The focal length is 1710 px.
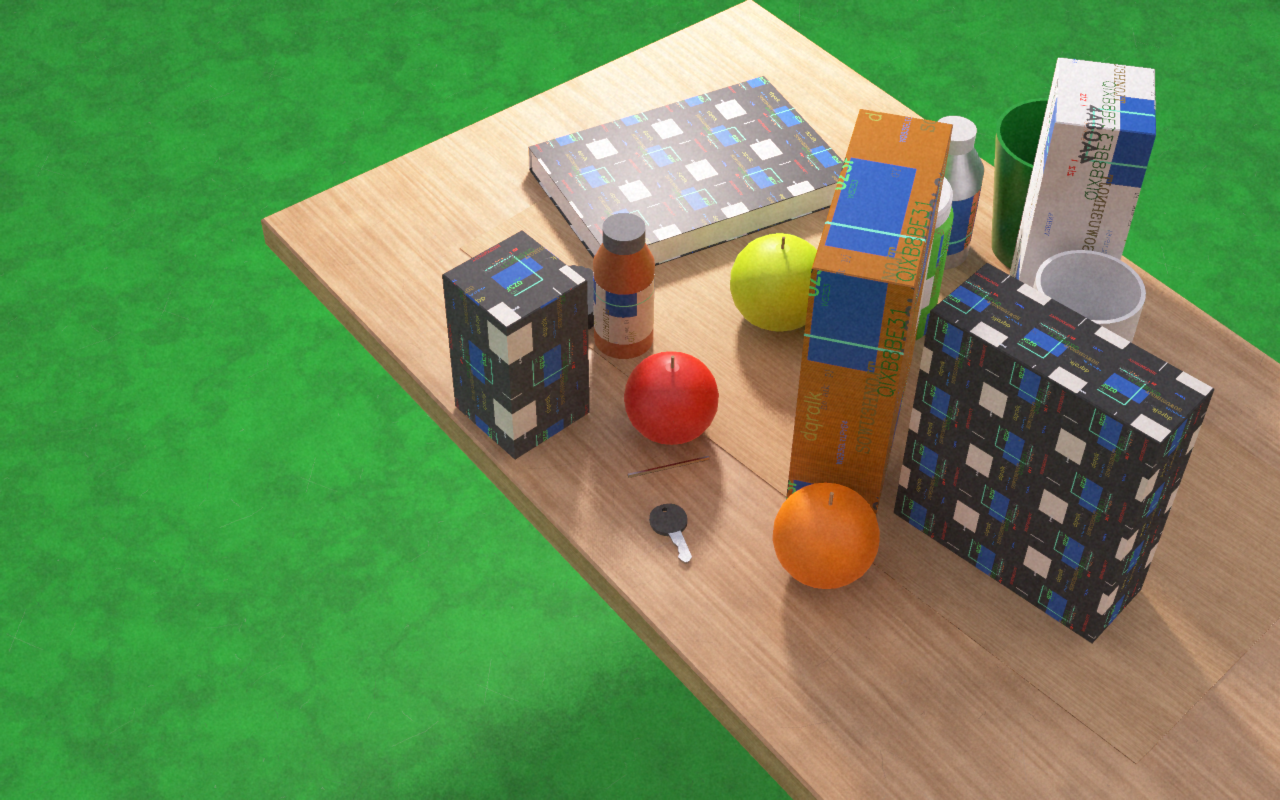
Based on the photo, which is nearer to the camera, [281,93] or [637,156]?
[637,156]

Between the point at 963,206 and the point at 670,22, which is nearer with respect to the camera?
the point at 963,206

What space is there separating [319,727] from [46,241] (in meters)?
0.889

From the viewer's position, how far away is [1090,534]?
1.019 m

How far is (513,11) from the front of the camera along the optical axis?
267.4 cm

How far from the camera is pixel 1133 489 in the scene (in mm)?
972

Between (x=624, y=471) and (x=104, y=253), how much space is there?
1.331 meters

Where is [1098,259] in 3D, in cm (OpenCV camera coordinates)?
(31.4, -9.6, 116.8)

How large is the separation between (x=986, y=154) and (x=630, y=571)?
1.490 metres

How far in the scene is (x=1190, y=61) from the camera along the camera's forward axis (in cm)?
259.8

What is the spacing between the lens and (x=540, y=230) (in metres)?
1.343

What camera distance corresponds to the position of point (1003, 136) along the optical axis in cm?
128.2

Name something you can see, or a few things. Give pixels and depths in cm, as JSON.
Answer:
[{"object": "box", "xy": [518, 342], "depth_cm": 110.3}, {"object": "bottle", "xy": [623, 288], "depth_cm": 119.5}]

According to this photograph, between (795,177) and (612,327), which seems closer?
(612,327)

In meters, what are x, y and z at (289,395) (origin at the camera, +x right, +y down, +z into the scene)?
(-0.431, -0.006, 2.098)

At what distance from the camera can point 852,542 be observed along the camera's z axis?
1.062 m

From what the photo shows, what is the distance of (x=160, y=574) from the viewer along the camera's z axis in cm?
190.6

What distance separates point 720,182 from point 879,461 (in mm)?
341
